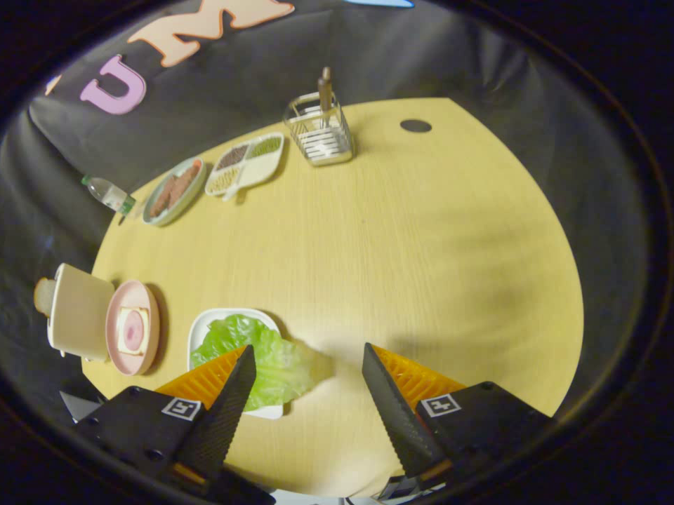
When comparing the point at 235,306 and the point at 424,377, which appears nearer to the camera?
the point at 424,377

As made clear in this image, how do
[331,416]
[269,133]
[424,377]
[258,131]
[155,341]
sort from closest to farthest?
1. [424,377]
2. [331,416]
3. [155,341]
4. [269,133]
5. [258,131]

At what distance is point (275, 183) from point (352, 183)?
0.436ft

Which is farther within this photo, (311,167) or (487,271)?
(311,167)

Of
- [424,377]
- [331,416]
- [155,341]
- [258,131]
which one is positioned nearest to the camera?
[424,377]

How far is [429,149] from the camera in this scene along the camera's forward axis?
32.6 cm

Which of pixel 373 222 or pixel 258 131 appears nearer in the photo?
pixel 373 222

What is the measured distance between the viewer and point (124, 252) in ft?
1.394

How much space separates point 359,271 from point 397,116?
1.311 ft

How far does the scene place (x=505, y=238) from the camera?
22.6 centimetres

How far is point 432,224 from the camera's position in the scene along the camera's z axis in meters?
0.259

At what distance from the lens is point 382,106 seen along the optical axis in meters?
0.435

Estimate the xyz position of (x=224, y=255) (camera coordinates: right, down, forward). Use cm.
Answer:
(-16.6, 0.4, 31.3)

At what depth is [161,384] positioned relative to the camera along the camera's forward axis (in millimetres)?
227

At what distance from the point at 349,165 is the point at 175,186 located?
0.414 metres

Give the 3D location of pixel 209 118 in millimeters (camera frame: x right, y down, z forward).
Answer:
(-376, -486, 516)

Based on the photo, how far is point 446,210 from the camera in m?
0.264

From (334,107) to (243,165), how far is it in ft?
0.746

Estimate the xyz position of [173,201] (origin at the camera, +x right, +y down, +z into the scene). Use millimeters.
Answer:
(-355, -135, 405)

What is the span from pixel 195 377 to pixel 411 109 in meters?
0.608

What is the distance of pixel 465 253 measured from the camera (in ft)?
0.759

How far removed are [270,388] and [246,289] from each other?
145 millimetres

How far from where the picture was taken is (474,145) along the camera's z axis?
0.313 m
